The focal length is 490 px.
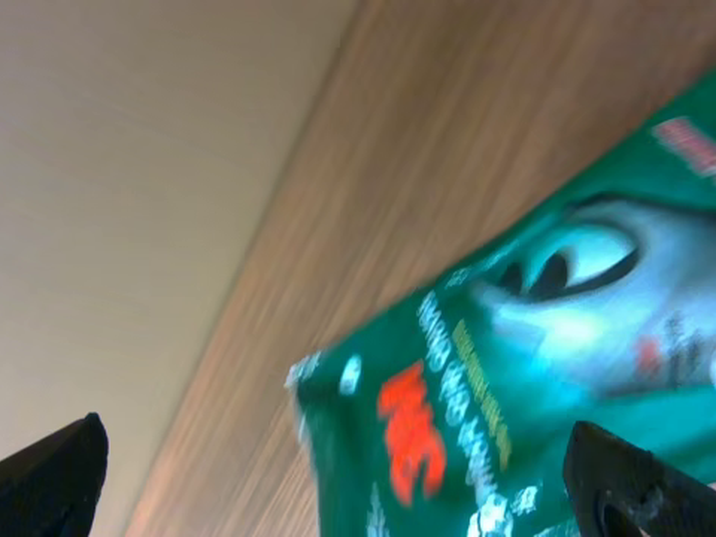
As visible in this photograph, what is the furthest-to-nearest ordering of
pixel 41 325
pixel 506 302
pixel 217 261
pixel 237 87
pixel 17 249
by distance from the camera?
pixel 217 261
pixel 237 87
pixel 41 325
pixel 17 249
pixel 506 302

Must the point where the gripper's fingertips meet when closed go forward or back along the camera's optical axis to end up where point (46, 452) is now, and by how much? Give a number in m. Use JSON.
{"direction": "back", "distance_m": 0.021}

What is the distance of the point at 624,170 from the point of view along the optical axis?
0.669 feet

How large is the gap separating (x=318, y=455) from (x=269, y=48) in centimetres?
27.0

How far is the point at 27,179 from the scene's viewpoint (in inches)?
10.21

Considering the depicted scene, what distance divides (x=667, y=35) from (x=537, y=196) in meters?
0.09

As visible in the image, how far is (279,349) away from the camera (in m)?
0.33

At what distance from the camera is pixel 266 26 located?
328 millimetres

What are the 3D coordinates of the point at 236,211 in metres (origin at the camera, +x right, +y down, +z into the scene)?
(-0.091, -0.043, 0.355)

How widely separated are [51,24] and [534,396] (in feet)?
0.98

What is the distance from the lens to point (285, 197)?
1.208 ft

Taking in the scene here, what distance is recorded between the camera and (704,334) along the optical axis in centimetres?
16.7

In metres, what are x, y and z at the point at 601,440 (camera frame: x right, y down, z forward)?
(0.042, 0.030, 0.085)

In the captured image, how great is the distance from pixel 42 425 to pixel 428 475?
25.4 cm

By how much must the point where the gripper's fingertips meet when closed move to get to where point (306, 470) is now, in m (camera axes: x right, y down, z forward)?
(-0.026, 0.084, 0.188)

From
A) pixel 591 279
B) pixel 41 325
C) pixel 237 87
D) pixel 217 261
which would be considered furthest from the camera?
pixel 217 261

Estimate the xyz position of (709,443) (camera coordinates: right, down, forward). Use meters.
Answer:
(0.114, 0.057, 0.162)

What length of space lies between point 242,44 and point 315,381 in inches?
8.93

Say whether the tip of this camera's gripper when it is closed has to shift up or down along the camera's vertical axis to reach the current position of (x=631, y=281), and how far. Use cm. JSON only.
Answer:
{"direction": "up", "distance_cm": 3.0}

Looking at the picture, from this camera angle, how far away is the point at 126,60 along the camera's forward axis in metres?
0.28

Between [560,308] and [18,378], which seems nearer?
[560,308]

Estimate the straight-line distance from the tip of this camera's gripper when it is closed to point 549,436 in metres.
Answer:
0.13

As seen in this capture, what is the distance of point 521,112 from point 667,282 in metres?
0.13

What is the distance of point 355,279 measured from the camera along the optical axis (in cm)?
30.3

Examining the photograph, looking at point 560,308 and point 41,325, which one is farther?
point 41,325

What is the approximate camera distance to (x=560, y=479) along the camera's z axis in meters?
0.18
